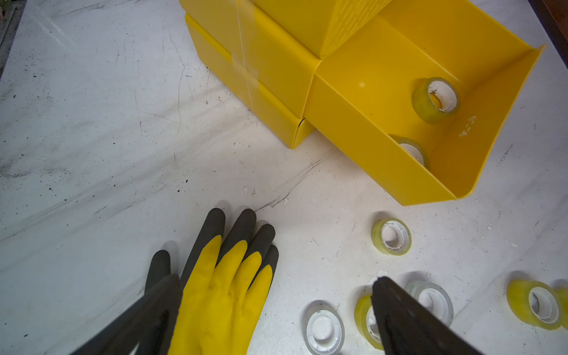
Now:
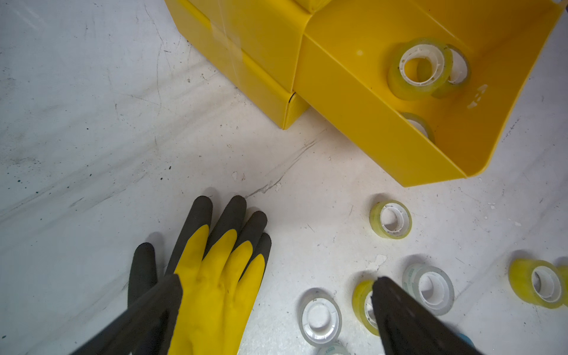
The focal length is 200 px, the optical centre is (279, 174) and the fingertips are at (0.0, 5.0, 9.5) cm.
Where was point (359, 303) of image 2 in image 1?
[361, 316]
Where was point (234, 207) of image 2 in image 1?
[244, 220]
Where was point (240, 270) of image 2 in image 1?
[249, 279]
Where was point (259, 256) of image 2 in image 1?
[267, 266]
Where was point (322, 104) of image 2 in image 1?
[328, 130]
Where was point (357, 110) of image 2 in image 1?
[359, 136]
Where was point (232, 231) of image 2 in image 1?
[243, 242]
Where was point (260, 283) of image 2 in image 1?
[267, 293]
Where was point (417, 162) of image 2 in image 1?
[413, 184]
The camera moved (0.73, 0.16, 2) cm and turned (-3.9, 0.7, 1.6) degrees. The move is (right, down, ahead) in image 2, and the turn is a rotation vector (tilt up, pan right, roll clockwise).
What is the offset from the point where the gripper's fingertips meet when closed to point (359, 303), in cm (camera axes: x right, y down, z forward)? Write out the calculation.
Same point in image 1: (361, 316)
Lens distortion: small
Without the rotation = (361, 316) rotated by (3.9, -0.7, -1.6) degrees = (358, 294)
Shift in y = 294 - 303 = -9 px, too small to triangulate
Depth by eye: about 21.3 cm
Right of the camera: about 8.5 cm
Down from the camera: about 12.9 cm
Offset = (right, down, depth) - fingertips = (8.5, 12.9, 21.3) - (0.0, 5.0, 9.5) = (8.5, 7.9, 11.8) cm
Is that point where the fingertips would close? no
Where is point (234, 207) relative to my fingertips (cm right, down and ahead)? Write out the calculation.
Same point in image 1: (244, 220)
Lens distortion: small
Without the rotation = (244, 220) rotated by (3.9, -0.7, -1.6) degrees = (243, 207)
Shift in x = 243 - 234 = 9 px, too small to triangulate
Depth by eye: about 22.2 cm
Right of the camera: about -5.0 cm
Down from the camera: about 3.4 cm
Offset = (right, down, depth) - fingertips = (-5.0, 3.4, 22.2) - (0.0, 5.0, 9.5) = (-5.0, -1.6, 12.7) cm
Is that point where the fingertips would close? no
